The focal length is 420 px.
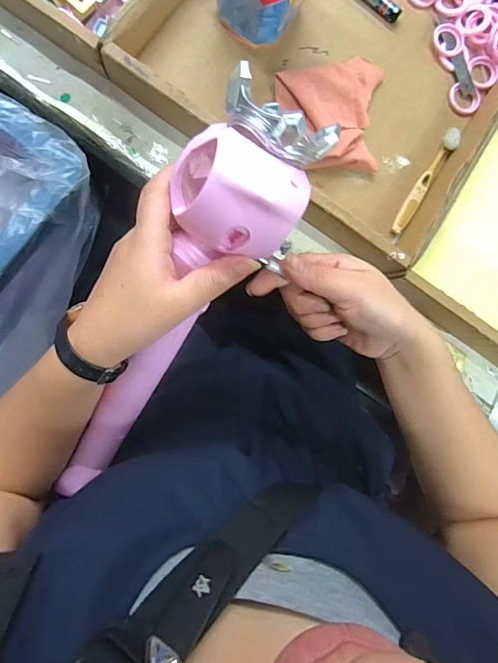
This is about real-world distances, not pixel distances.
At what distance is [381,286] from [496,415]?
0.911 feet

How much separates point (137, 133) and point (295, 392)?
1.051 feet

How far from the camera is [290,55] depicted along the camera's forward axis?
16.43 inches

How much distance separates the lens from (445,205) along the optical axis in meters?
0.395

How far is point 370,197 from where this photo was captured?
0.433m

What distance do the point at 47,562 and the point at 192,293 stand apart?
154 millimetres

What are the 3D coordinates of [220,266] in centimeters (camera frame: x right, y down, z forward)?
(-1.7, -4.3, 25.7)

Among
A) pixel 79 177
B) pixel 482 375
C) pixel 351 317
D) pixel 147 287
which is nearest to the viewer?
pixel 147 287

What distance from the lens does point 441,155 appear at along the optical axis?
0.439 metres

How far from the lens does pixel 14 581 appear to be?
204 millimetres

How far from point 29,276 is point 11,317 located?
0.178 feet

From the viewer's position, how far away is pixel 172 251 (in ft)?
0.885

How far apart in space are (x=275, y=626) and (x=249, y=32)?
47.6 centimetres

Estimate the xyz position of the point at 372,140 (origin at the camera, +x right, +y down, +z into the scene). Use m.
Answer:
(0.137, -0.212, 0.435)

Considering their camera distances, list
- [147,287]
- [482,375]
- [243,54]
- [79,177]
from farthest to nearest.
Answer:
[482,375]
[243,54]
[79,177]
[147,287]

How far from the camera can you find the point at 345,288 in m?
0.300

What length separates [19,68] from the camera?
14.89 inches

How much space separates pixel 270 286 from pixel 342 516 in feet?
0.542

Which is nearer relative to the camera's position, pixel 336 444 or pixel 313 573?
pixel 313 573

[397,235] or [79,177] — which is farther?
[397,235]

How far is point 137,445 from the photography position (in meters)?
0.383

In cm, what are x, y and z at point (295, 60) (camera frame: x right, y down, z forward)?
(5.1, -29.6, 41.7)
